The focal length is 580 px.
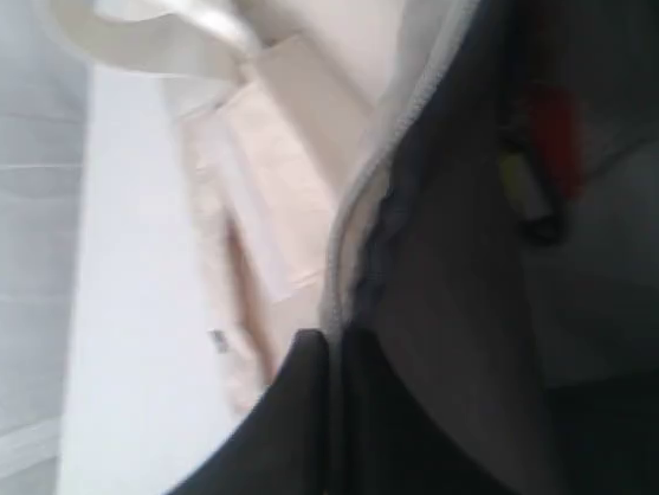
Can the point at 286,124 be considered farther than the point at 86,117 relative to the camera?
No

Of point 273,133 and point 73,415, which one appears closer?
point 273,133

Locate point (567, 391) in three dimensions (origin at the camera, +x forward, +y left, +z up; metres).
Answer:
(0.239, -0.095, -0.057)

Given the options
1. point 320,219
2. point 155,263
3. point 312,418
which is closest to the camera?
point 312,418

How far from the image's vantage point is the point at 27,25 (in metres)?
0.546

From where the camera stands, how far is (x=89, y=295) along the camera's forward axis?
58.8 cm

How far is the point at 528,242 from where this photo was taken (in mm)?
247

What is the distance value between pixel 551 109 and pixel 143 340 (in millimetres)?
416

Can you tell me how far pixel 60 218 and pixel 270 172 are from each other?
440mm

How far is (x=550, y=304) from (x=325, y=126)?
132 millimetres

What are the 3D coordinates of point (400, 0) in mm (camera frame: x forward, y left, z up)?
(277, -34, 119)

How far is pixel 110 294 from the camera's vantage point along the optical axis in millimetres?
564

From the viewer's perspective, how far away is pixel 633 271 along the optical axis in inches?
8.91

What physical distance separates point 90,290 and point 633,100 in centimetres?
51.7

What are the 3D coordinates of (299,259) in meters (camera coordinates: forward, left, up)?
(0.296, 0.015, -0.006)

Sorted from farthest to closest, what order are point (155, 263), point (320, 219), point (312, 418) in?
point (155, 263), point (320, 219), point (312, 418)

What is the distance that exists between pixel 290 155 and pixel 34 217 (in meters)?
0.446

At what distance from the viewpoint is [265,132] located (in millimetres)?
291

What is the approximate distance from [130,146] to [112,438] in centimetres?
28.3

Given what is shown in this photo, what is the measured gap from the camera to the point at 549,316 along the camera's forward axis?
0.801 ft

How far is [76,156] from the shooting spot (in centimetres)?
63.6

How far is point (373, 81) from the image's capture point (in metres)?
0.293

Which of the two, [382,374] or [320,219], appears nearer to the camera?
[382,374]
